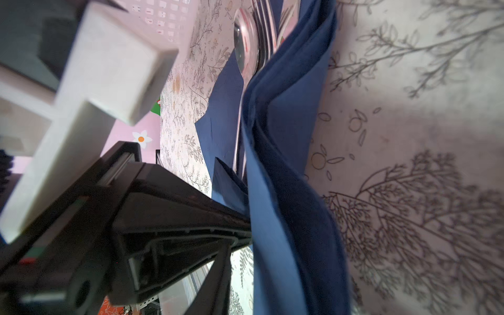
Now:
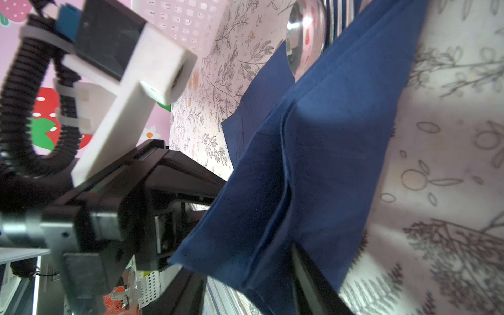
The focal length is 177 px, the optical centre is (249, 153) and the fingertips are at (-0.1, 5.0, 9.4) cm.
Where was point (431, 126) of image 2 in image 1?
[326, 116]
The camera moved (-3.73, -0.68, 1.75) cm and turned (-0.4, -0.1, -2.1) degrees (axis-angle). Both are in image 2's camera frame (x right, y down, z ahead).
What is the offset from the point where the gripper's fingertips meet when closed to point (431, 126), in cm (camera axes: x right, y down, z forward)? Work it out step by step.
In image 1: (326, 116)
Lens distortion: small
Without the rotation = (326, 116) rotated by (0.4, 0.1, 2.1) degrees = (328, 118)
Shift in x = 328 - 431 = -103 px
Pixels from centre = 328 - 249 = 79 px
Depth = (focal length * move right - pixels from centre * move ahead) / shift = (177 * (-3.73) - 79 * 1.75) / (-103) = (-660.21 - 138.25) / (-103) = -798.46 / (-103) = 7.8 cm
Right of the camera = (x - centre x) * depth / focal length = (431 - 249) * 7.8 / 177 = 8.0 cm
Down from the camera = (y - centre y) * depth / focal length = (126 - 153) * 7.8 / 177 = -1.2 cm
Offset = (right, down, depth) - fingertips = (8.0, -1.2, 7.8) - (-0.1, 5.0, 9.4) = (8.1, -6.2, -1.6) cm
If I closed now, would that point be between the fingertips? no
